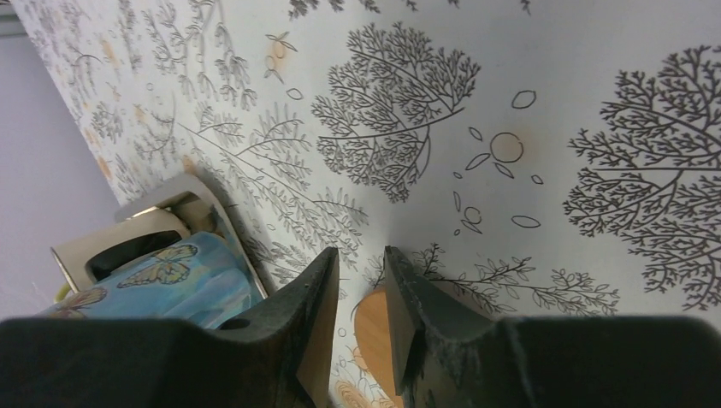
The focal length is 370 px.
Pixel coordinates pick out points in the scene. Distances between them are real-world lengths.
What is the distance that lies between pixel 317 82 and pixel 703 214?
11.8 cm

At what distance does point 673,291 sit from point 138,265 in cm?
26.1

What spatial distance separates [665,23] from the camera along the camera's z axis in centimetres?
7.0

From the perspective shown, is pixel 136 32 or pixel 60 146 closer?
pixel 136 32

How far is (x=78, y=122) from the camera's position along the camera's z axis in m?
0.428

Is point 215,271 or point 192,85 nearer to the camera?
point 192,85

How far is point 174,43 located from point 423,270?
0.576 feet

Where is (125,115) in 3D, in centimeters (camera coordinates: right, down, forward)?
(-19.3, -7.3, 30.3)

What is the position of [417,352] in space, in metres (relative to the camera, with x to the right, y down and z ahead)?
(0.010, 0.025, 0.063)

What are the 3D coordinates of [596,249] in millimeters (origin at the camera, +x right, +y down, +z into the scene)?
(62, 12, 96)

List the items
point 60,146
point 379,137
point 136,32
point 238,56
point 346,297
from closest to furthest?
point 379,137 < point 238,56 < point 346,297 < point 136,32 < point 60,146

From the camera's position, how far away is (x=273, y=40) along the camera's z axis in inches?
5.70

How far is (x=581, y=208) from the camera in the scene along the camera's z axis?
0.309 feet

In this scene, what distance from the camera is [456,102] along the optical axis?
10.5 cm

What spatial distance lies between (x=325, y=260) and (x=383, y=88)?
0.059m

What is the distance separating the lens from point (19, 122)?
0.462m

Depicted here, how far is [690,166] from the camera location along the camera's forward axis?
0.076m

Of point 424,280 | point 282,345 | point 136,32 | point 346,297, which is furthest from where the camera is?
point 136,32

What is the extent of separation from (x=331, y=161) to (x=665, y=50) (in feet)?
0.359

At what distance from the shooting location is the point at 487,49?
93 mm

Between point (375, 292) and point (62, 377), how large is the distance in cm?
13.5

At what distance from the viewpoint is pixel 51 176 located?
1.590 ft

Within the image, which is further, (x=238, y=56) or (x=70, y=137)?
(x=70, y=137)
